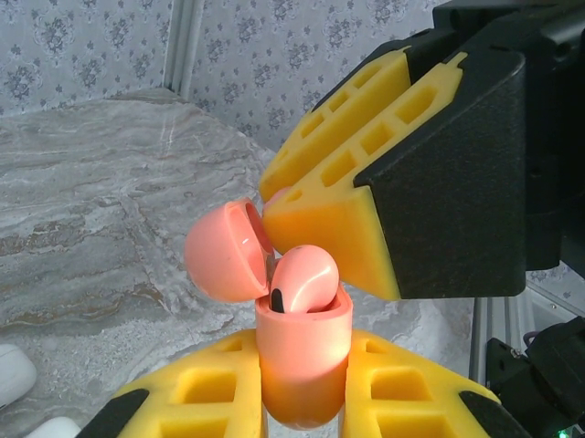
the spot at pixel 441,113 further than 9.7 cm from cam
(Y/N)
N
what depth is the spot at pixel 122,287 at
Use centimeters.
Depth: 36.4 cm.
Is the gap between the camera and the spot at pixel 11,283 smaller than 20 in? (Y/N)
Y
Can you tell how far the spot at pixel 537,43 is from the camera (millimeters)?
Close to 68 mm.
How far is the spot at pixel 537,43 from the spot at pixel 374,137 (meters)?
approx 0.037 m
